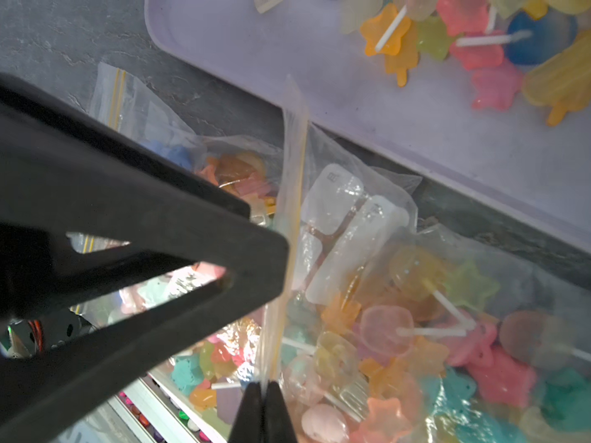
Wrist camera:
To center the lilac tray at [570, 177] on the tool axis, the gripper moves 129 millimeters right and 59 millimeters up.
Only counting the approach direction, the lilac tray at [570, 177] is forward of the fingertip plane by 53 millimeters.
